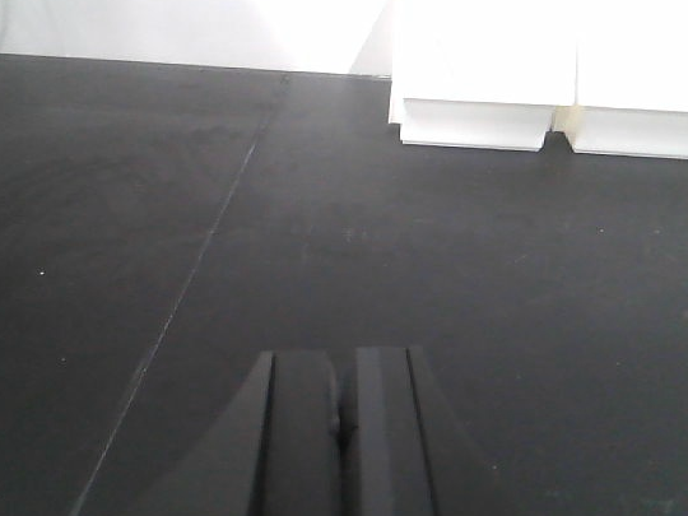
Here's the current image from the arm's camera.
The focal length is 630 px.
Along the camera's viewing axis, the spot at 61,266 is 39.9 centimeters out.
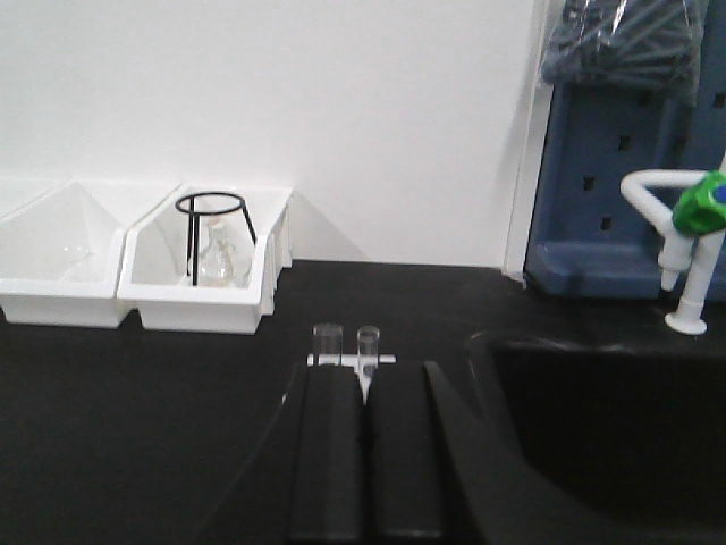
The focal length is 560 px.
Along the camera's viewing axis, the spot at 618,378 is 64.1 centimeters out.
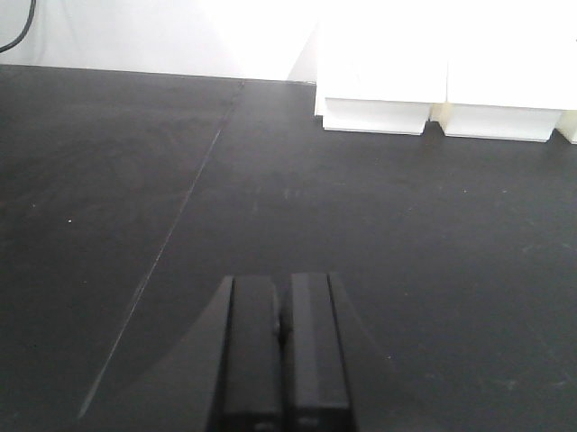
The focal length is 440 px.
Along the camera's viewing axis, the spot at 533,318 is 32.0 centimeters out.
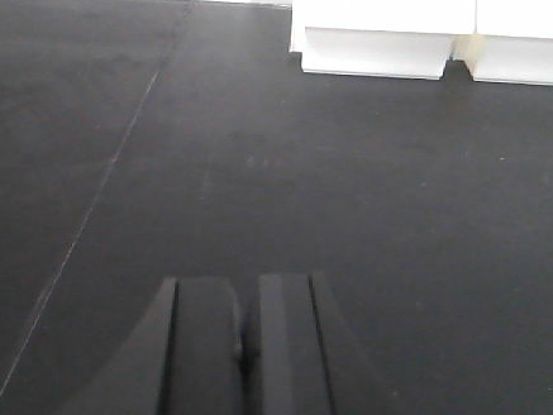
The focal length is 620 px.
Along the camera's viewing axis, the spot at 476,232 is 39.5 centimeters out.
